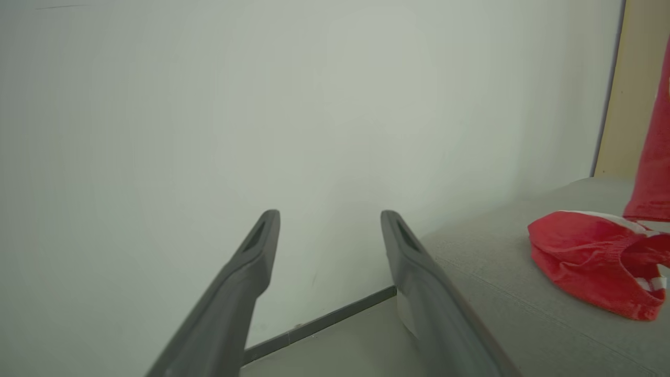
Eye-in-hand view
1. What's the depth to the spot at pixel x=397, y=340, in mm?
The estimated depth of the spot at pixel x=397, y=340 from the camera is 787 millimetres.
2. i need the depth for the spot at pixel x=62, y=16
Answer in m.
The camera sees the spot at pixel x=62, y=16 at a depth of 0.413 metres.
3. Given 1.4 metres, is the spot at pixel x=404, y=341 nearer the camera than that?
yes
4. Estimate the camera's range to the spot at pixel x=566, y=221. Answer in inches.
Along the camera's viewing axis, the spot at pixel x=566, y=221 is 17.3 inches out.
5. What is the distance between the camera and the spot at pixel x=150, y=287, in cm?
The range from the camera to the spot at pixel x=150, y=287 is 58.2 centimetres.
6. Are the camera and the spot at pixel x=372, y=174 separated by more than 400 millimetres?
yes
